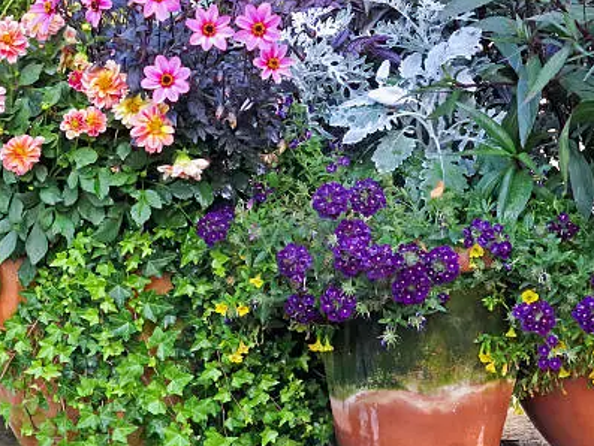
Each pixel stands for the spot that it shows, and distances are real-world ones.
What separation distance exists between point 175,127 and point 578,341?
1061mm

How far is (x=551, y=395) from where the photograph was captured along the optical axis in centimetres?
300

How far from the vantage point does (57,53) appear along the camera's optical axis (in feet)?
10.2

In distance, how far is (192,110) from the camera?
9.21 ft

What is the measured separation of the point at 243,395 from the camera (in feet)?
9.93

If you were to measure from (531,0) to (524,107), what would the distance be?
0.33 meters

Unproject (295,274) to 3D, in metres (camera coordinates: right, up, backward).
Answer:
(0.00, -0.11, -2.65)

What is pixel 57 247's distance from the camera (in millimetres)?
2966

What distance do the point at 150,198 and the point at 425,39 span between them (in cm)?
83

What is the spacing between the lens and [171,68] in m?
2.76

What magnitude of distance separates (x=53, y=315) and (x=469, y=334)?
3.25 ft

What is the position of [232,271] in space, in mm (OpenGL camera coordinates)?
(-153, -115, -2880)

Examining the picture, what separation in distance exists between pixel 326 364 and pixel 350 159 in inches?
25.3

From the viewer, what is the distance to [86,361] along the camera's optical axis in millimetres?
2916

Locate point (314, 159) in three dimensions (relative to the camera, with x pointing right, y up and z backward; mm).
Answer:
(46, 162, -3093)

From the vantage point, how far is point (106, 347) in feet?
9.40

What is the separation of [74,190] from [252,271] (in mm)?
477

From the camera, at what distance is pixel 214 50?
2.92m
